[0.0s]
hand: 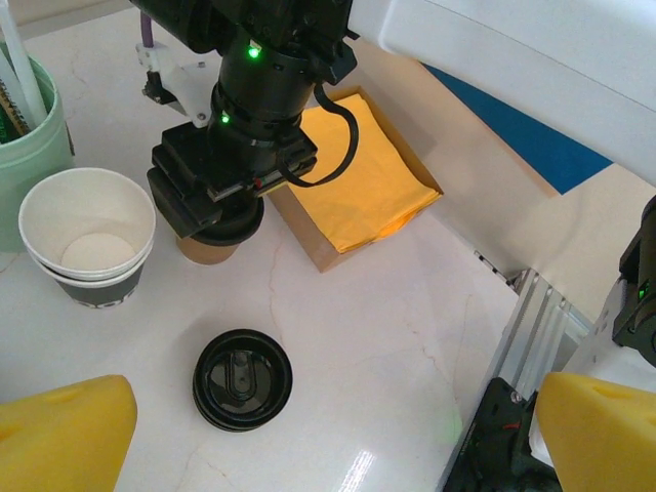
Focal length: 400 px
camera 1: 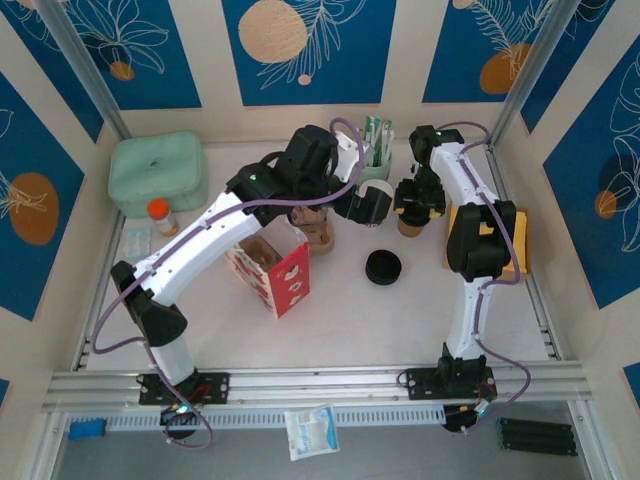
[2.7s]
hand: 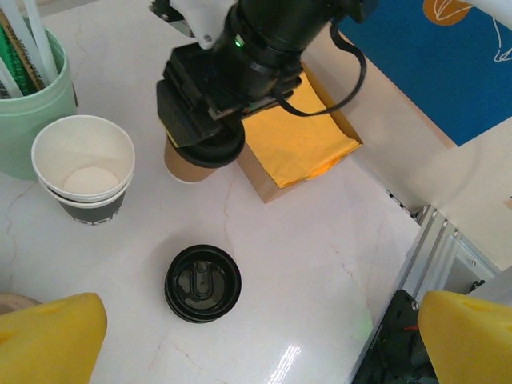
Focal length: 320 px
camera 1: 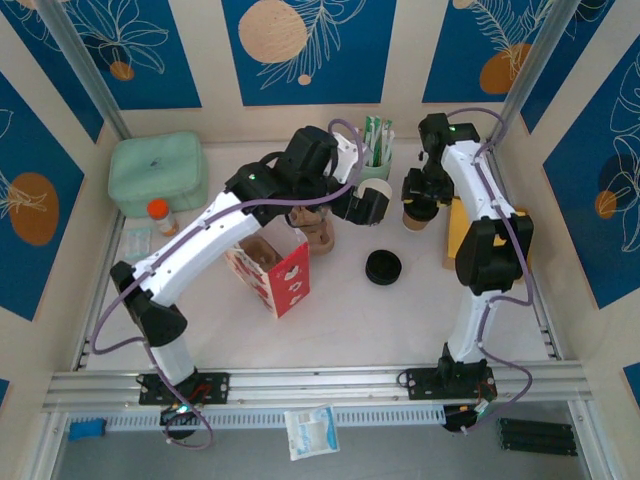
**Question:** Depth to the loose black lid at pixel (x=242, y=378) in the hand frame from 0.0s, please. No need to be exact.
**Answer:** 38 centimetres

